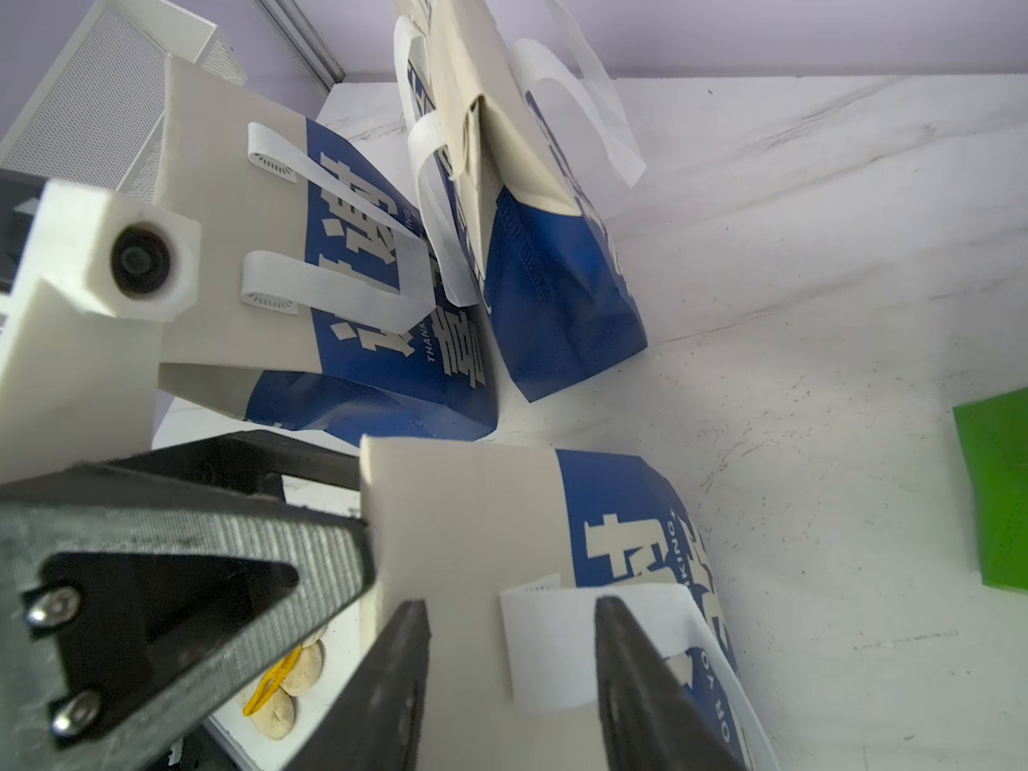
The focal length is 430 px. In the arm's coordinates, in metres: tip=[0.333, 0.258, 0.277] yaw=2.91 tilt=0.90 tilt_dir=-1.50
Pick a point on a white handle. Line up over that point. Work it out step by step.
White handle: at (284, 282)
Where the gripper would land: (546, 611)
Gap right in the picture ≈ -0.146 m
Gap up in the picture ≈ 0.142 m
Picture right, in the arm's axes = (cos(yaw), sin(yaw)) = (cos(2.91), sin(2.91)) = (-0.973, 0.230)
Picture up, in the arm's axes = (-sin(yaw), cos(yaw)) = (-0.230, -0.973)
Move = gap right · picture right + gap up · picture up = -0.146 · (-0.973, 0.230) + 0.142 · (-0.230, -0.973) = (0.109, -0.172) m
Target = tip + move = (0.333, 0.258) + (0.109, -0.172) = (0.442, 0.086) m
Distance to move = √(0.109² + (-0.172)²) = 0.204 m
Already lined up (within 0.02 m)? 0.204 ≥ 0.02, so no
